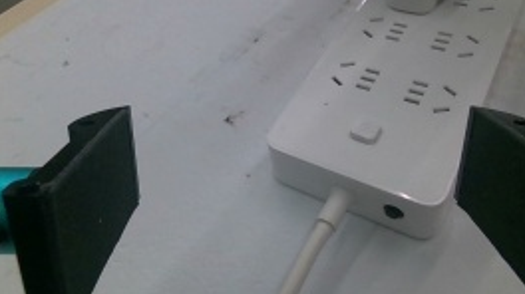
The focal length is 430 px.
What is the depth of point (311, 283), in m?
0.192
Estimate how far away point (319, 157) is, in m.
0.198
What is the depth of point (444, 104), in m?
0.207
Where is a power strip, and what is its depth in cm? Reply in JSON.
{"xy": [364, 138], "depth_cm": 19.9}
